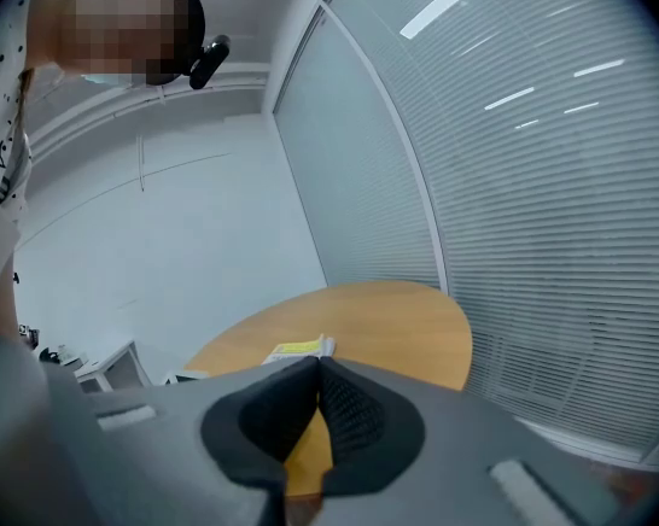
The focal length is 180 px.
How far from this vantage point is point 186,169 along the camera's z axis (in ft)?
4.42

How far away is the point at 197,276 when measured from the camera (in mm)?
1348

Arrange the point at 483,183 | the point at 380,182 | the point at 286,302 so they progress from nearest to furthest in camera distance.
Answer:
the point at 483,183
the point at 380,182
the point at 286,302

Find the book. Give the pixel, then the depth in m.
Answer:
[301, 349], 0.480 m

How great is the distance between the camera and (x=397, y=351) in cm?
37.9

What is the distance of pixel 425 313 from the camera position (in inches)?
19.71

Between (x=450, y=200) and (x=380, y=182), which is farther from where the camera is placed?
(x=380, y=182)

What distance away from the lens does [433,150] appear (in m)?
0.56

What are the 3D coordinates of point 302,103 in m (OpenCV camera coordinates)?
(-0.186, -1.180, 1.085)

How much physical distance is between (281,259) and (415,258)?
3.963 feet

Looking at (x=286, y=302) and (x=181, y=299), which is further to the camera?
(x=181, y=299)

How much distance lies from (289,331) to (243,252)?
1138 mm

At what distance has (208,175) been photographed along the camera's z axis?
4.721 ft

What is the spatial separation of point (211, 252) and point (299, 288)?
86.9 cm

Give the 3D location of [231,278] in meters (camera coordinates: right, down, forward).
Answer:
(-0.859, 0.131, 1.468)

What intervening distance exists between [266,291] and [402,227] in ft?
4.17

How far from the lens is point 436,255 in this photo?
2.236 feet

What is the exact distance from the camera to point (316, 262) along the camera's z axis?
1.76 meters
